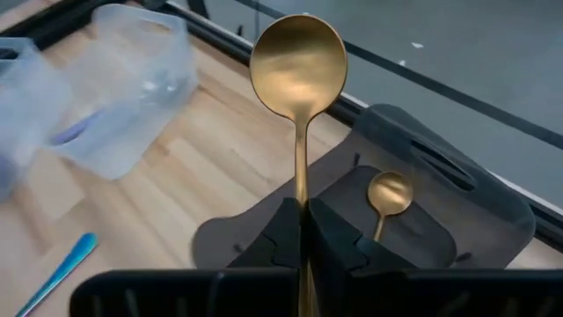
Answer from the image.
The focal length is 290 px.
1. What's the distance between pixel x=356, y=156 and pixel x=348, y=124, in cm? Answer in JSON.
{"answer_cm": 4.3}
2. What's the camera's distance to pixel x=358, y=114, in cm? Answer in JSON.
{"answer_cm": 32.3}
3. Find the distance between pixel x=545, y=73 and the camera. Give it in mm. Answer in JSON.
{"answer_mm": 1365}
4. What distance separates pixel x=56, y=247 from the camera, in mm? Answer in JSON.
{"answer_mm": 293}
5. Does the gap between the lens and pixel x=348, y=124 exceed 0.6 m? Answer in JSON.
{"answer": false}
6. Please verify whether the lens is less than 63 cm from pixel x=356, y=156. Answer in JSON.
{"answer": true}
